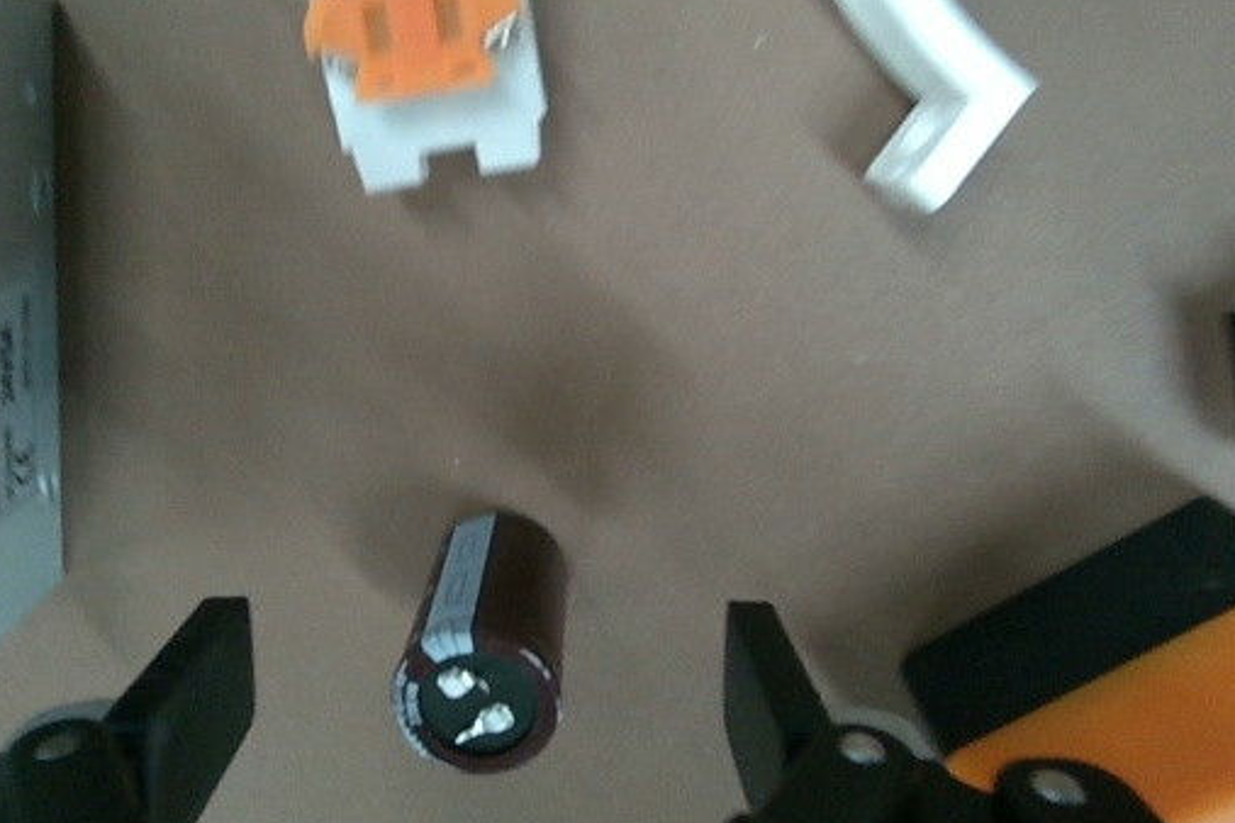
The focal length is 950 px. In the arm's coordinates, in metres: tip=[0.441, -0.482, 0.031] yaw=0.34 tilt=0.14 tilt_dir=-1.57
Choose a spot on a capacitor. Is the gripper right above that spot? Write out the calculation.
Capacitor: at (481, 639)
Going straight down, the gripper lands at: (486, 669)
Error right in the picture ≈ 0.000 m
Error up in the picture ≈ 0.008 m
Picture right, in the arm's axes = (cos(yaw), sin(yaw)) = (cos(0.34), sin(0.34)) = (0.943, 0.333)
Picture up, in the arm's axes = (-sin(yaw), cos(yaw)) = (-0.333, 0.943)
Move = error right × picture right + error up × picture up = 0.000 × (0.943, 0.333) + 0.008 × (-0.333, 0.943) = (-0.003, 0.008) m
Target = tip + move = (0.441, -0.482) + (-0.003, 0.008) = (0.438, -0.474) m
Distance to move = √((-0.003)² + 0.008²) = 0.009 m
Lined up (within 0.02 m)? 0.009 < 0.02, so yes
